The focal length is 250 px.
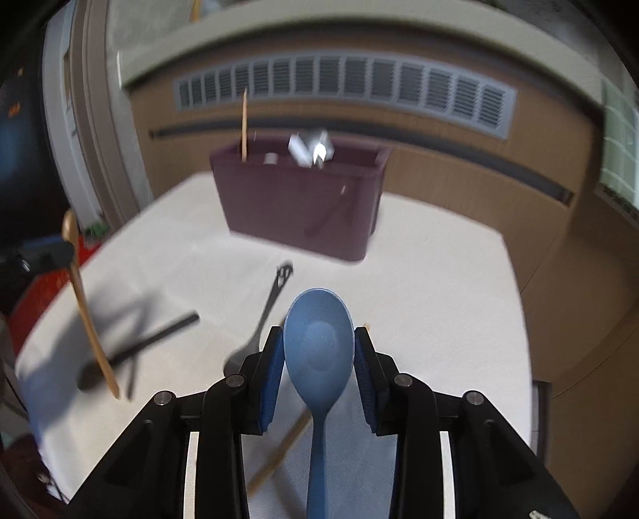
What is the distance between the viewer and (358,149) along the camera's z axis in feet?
0.785

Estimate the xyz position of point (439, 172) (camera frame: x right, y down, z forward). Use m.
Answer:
(0.176, -0.142, 0.304)

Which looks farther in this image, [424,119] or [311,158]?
[424,119]

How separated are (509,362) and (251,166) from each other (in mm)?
311

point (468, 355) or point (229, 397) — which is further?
point (468, 355)

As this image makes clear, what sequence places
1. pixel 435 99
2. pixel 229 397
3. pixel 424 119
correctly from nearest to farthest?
pixel 229 397 → pixel 435 99 → pixel 424 119

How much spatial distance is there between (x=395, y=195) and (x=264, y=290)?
252 mm

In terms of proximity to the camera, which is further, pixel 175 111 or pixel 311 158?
pixel 175 111

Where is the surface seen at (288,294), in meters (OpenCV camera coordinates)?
(-0.027, 0.022, 0.231)

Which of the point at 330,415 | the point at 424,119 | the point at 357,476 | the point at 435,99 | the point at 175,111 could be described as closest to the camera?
the point at 357,476

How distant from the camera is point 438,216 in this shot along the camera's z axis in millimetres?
325

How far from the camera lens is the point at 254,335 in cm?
19.8

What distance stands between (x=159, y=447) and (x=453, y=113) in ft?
1.283

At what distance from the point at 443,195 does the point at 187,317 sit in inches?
14.57

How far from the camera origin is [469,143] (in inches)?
10.09

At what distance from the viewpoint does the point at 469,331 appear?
0.640 feet

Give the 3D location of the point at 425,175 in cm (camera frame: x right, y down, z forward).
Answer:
(15.8, -14.0, 31.7)

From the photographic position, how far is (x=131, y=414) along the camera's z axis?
0.133 m

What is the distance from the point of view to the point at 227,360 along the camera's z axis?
179 millimetres

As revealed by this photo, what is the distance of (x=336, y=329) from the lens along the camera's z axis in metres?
0.113

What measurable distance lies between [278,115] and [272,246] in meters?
0.225

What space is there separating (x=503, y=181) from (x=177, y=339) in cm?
44.7

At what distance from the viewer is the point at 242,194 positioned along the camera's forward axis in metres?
0.248
